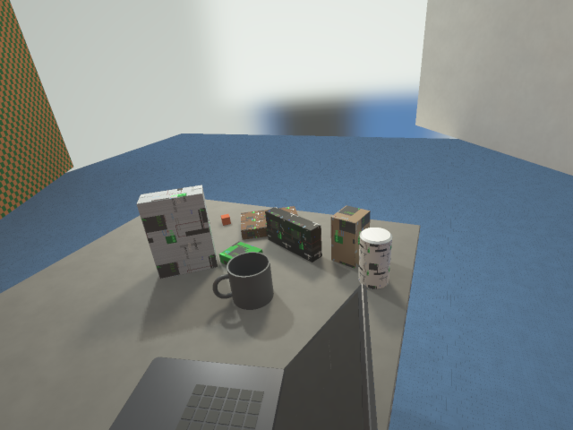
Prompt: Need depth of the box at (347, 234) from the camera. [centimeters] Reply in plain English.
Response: The range from the camera to the box at (347, 234) is 74.1 cm.

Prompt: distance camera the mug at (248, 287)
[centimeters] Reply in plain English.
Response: The mug at (248, 287) lies at roughly 64.5 cm from the camera.

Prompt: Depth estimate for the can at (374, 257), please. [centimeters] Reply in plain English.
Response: In this image, the depth of the can at (374, 257) is roughly 65.7 cm.

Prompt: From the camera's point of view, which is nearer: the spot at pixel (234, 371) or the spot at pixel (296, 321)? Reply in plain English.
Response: Of the spot at pixel (234, 371) and the spot at pixel (296, 321), the one in front from the camera's view is the spot at pixel (234, 371).

